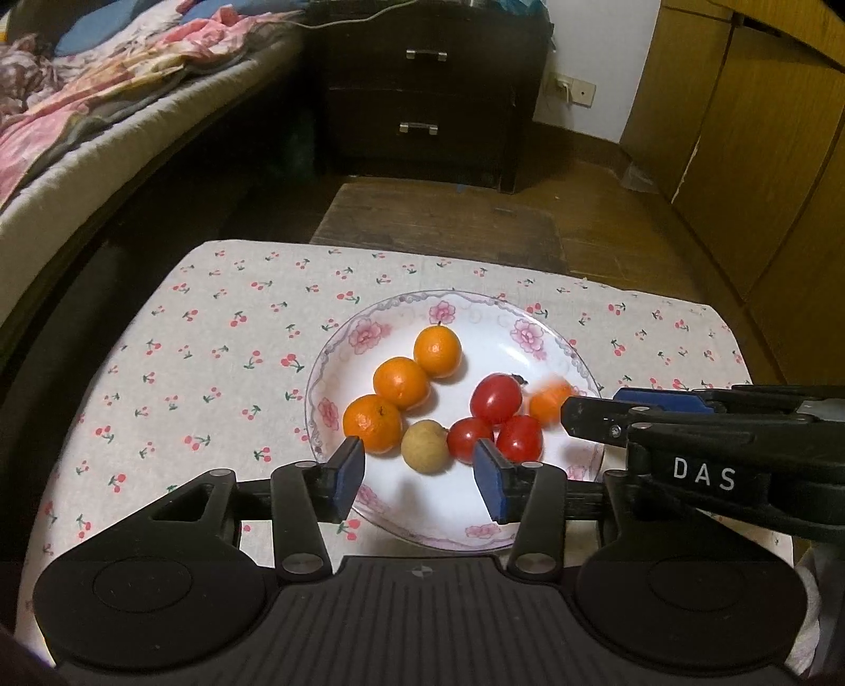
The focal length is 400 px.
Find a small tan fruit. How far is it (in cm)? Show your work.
Pixel: (423, 444)
Endpoints: (421, 420), (428, 474)
Apparent size = √((428 − 421)² + (474 − 420)²) = 54 px
Real size ≈ 3.2 cm
Depth = focal length × real size ÷ apparent size = 400 × 3.2 ÷ 54 = 23.7 cm
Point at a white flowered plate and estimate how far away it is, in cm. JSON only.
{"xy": [441, 511], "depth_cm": 21.4}
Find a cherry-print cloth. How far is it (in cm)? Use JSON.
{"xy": [200, 387], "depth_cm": 25.6}
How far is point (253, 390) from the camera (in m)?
0.260
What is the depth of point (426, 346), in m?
0.258
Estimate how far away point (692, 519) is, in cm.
6.4
